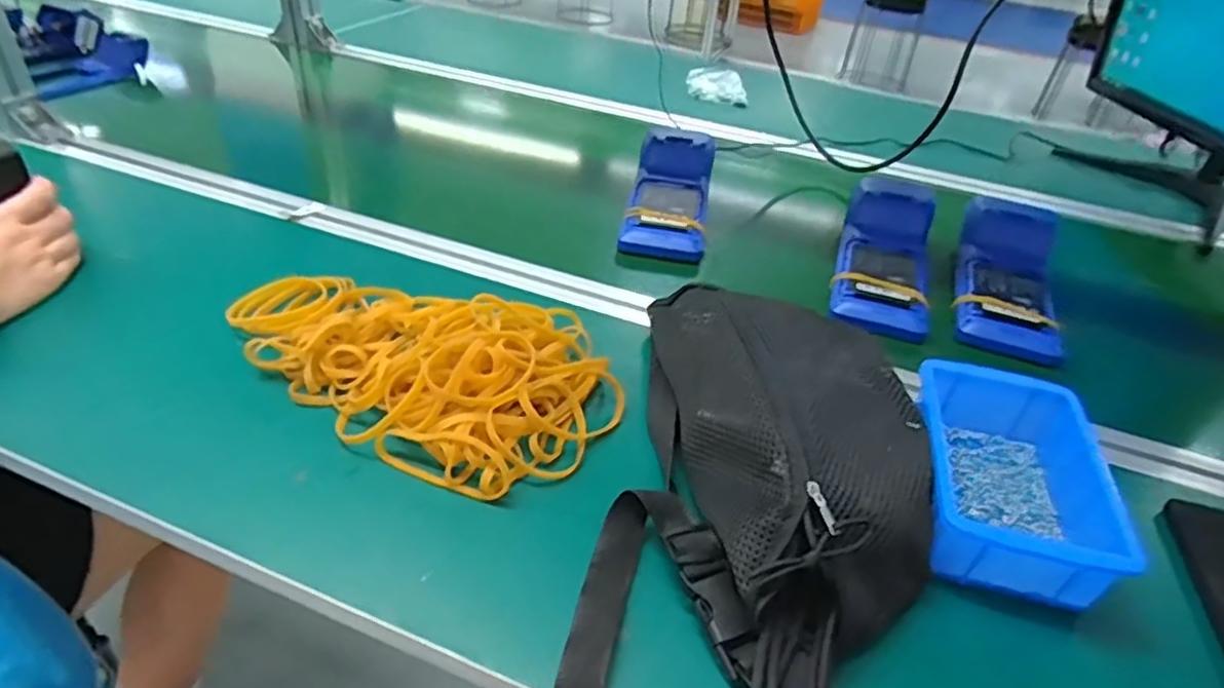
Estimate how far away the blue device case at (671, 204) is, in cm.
72.9
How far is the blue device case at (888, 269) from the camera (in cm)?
66.4
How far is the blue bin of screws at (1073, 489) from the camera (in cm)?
42.8
